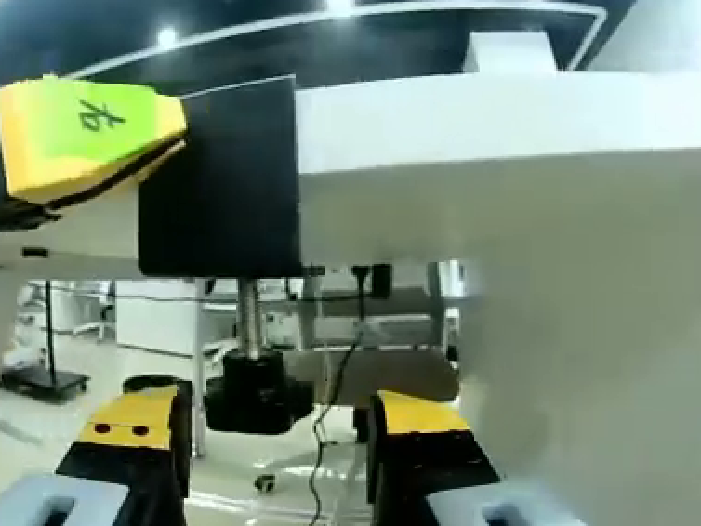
(1) Who's closer to the camera, the green label at [84, 105] or the surface at [214, 140]?
Solution: the green label at [84, 105]
(2) Who's closer to the camera, the surface at [322, 205] or the surface at [532, 6]?
Solution: the surface at [322, 205]
(3) Who's closer to the camera, the surface at [15, 380] or the surface at [116, 471]?
Solution: the surface at [116, 471]
(4) Who's closer to the camera, the surface at [441, 294] or the surface at [222, 15]?
Solution: the surface at [441, 294]
(5) How far is the green label at [84, 105] away from the surface at [116, 471]?
Solution: 0.082 m
(6) Measure the straight-line distance from the surface at [15, 380] to the surface at [322, 205].
Solution: 1.872 m
